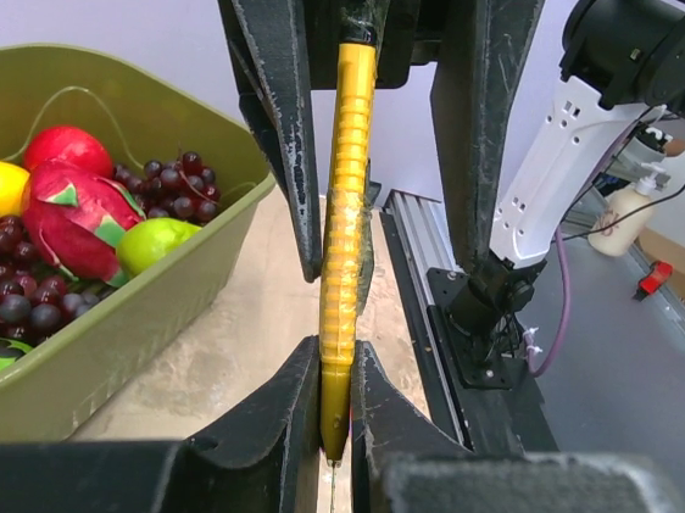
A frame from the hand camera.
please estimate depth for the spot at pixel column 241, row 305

I'd say 53.8 centimetres.

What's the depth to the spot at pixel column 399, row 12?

That's 14.8 centimetres.

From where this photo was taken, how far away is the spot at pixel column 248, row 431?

Its depth is about 7.8 centimetres.

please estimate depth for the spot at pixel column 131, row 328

It's roughly 33.2 centimetres from the lens.

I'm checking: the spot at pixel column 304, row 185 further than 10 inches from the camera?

no

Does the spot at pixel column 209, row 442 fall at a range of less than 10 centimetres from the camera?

yes

